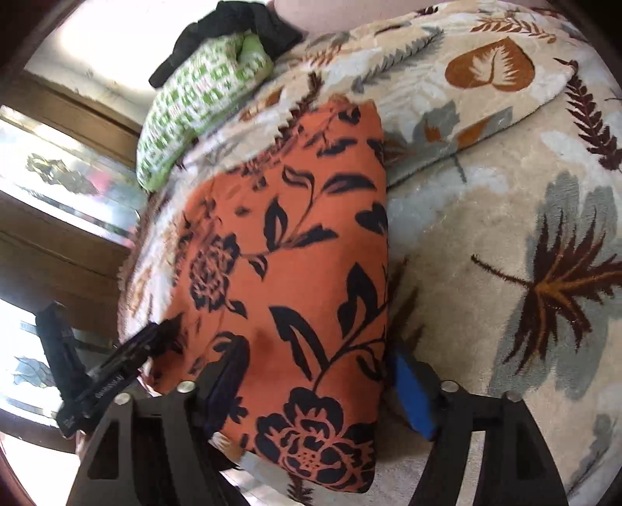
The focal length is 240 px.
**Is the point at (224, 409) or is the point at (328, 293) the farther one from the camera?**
the point at (328, 293)

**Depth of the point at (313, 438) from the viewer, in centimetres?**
around 10.0cm

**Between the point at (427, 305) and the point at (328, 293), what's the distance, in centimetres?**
around 6.4cm

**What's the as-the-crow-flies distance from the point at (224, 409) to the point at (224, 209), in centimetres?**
around 17.6cm

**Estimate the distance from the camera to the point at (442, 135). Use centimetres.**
around 15.8cm

